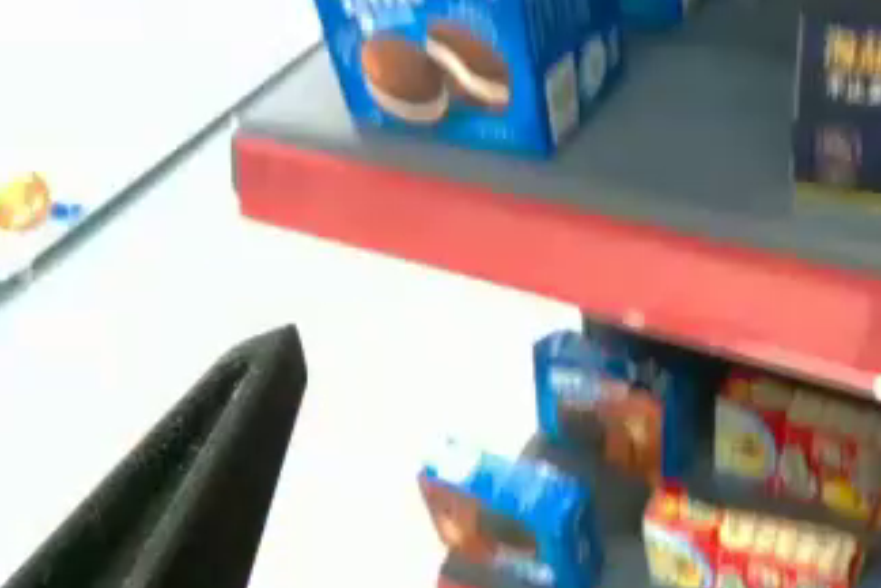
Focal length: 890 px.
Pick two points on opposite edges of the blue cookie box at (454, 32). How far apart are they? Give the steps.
Actual span ≈ 12.5 cm
Endpoints: (324, 32), (618, 32)
Apparent span = 618 - 324 = 294 px
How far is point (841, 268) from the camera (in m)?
0.294
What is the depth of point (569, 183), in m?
0.350
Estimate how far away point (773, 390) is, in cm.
65.7
